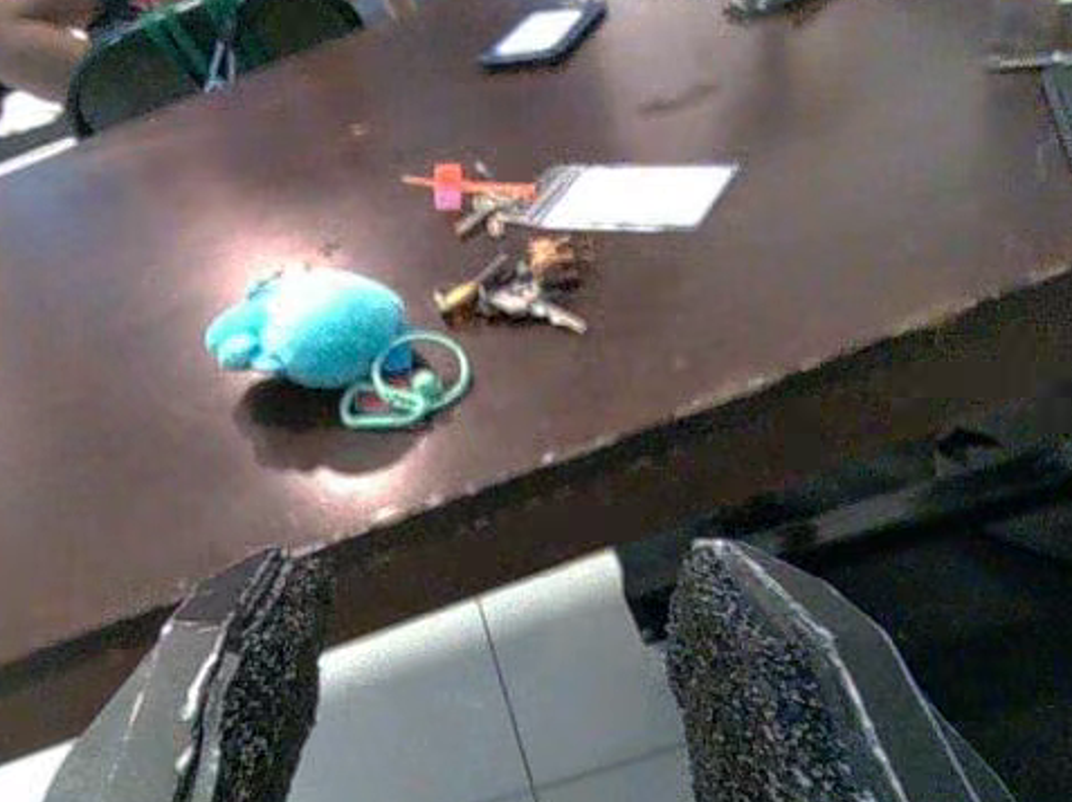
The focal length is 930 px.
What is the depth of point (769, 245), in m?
0.38
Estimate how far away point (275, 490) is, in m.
0.36
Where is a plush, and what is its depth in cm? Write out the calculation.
Position in the image: (315, 324)
Endpoints: (295, 382), (321, 268)
Size in the image = √((321 − 295)² + (382 − 268)²) = 117 px
True size ≈ 5.2 cm
Depth = focal length × true size ÷ size in the image = 930 × 5.2 ÷ 117 = 41.3 cm
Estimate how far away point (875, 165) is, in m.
0.40
